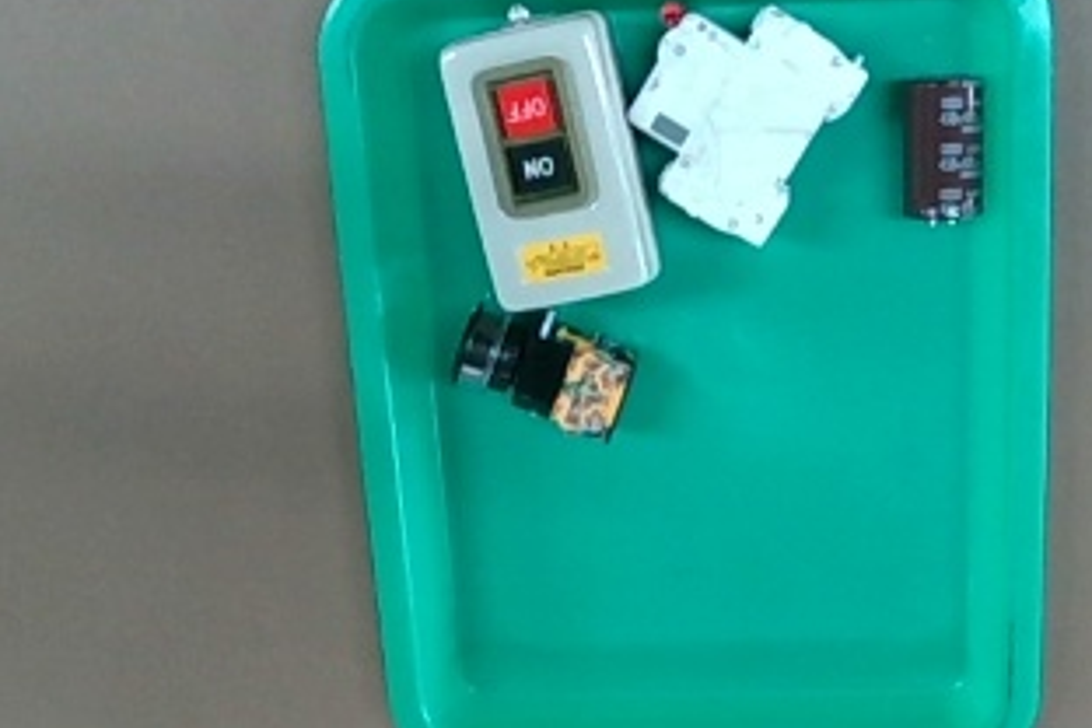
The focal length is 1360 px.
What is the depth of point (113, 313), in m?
0.55
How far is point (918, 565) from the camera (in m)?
0.55
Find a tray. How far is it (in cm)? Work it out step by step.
Pixel: (785, 582)
Edges: (351, 353), (1048, 353)
Apparent size = 1048 − 351 = 697 px
Actual size ≈ 26.3 cm
Depth = focal length × actual size / apparent size = 1360 × 26.3 / 697 = 51.3 cm
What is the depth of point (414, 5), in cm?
49.6
